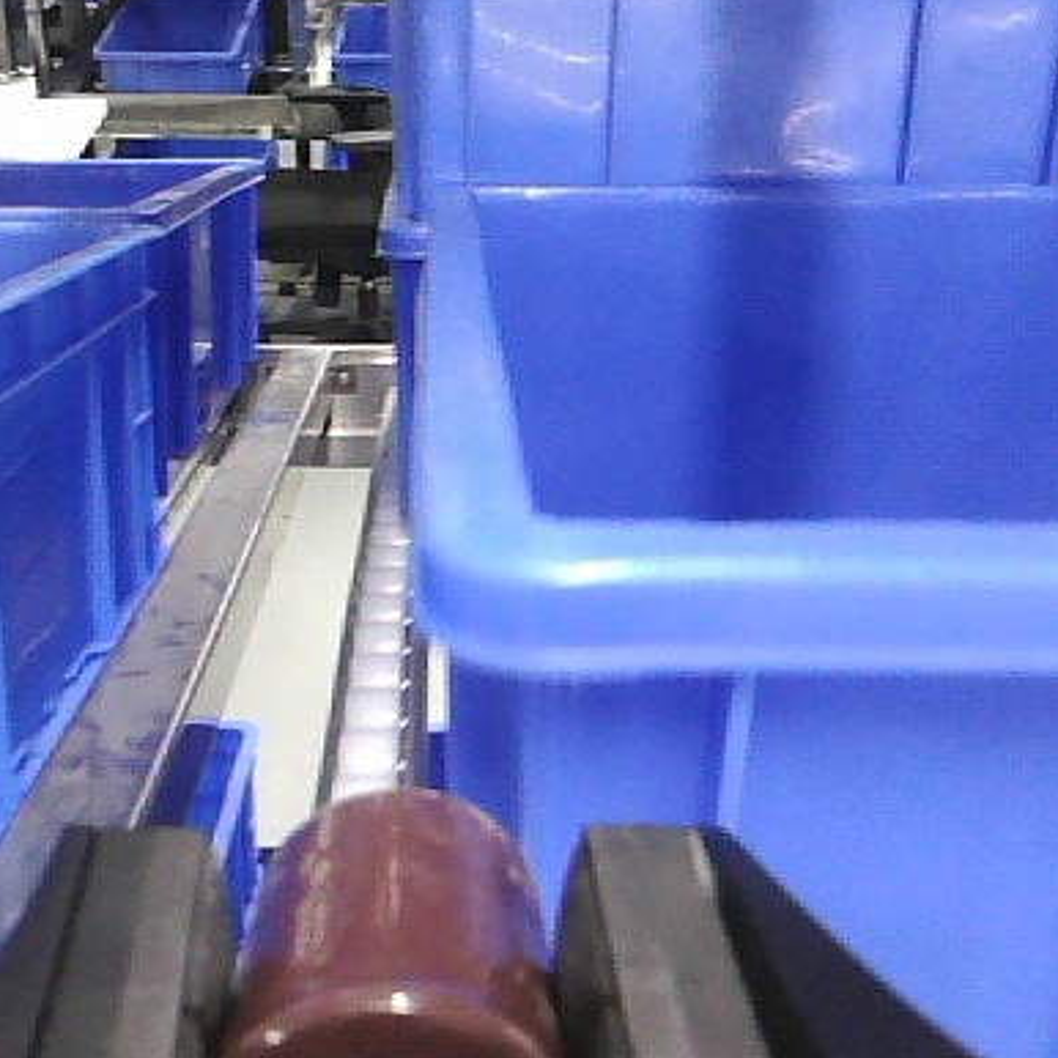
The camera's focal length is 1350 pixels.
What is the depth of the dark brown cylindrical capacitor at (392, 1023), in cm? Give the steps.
True size ~ 2.3 cm
Opposite edges: (231, 1023), (555, 1023)
Size in pixels = 555 - 231 = 324 px
Distance from the camera = focal length * true size / size in pixels = 1350 * 2.3 / 324 = 9.6 cm
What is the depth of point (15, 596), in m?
0.44
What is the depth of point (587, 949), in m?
0.10
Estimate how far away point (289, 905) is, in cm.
10.6
